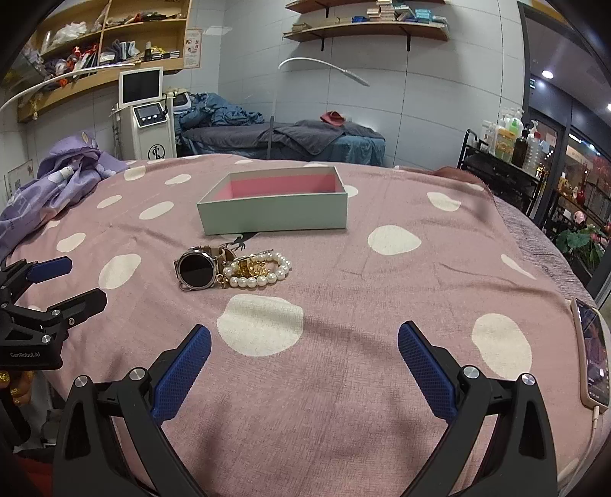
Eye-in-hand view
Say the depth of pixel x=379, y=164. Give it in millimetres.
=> 1173
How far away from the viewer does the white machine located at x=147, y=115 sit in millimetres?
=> 1072
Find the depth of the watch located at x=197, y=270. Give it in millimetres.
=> 206
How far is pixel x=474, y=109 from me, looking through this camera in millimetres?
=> 839
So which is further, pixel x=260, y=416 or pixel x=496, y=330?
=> pixel x=496, y=330
